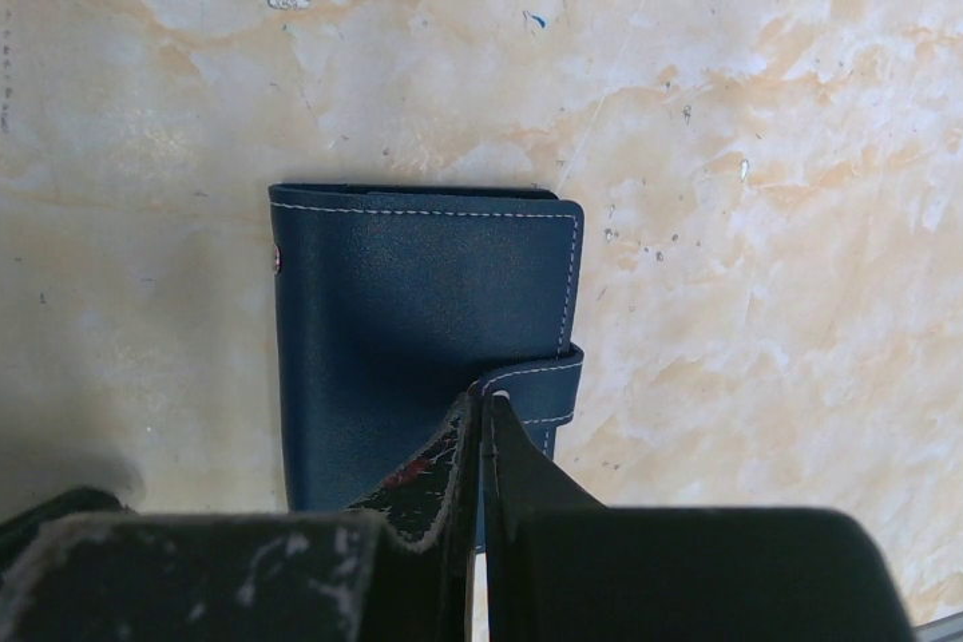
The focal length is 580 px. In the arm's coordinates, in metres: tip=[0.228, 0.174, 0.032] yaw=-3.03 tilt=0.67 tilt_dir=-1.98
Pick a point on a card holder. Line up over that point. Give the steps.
Card holder: at (413, 321)
Going straight down, the gripper lands at: (472, 391)
Offset right in the picture ~ -0.016 m
Offset up in the picture ~ 0.022 m
Picture right, in the arm's axes = (cos(yaw), sin(yaw)) = (cos(-3.03), sin(-3.03)) = (-0.994, -0.111)
Picture up, in the arm's axes = (-sin(yaw), cos(yaw)) = (0.111, -0.994)
Move = offset right * picture right + offset up * picture up = -0.016 * (-0.994, -0.111) + 0.022 * (0.111, -0.994) = (0.018, -0.020) m
Target = tip + move = (0.228, 0.174) + (0.018, -0.020) = (0.246, 0.154) m
Distance to move = sqrt(0.018**2 + (-0.020)**2) = 0.027 m
Lined up before moving (within 0.02 m)? 0.027 >= 0.02, so no
